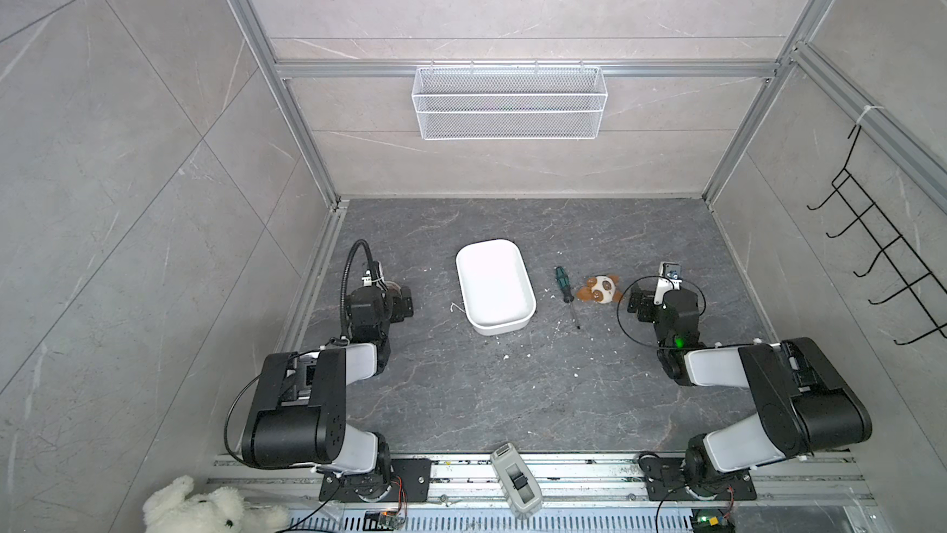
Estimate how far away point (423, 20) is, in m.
0.859
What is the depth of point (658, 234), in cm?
114.6
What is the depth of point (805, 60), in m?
0.856
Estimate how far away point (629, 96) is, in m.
1.007
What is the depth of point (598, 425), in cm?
81.8
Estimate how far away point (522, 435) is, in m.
0.804
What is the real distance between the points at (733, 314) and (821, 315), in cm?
17.6
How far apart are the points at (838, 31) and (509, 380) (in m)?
1.000
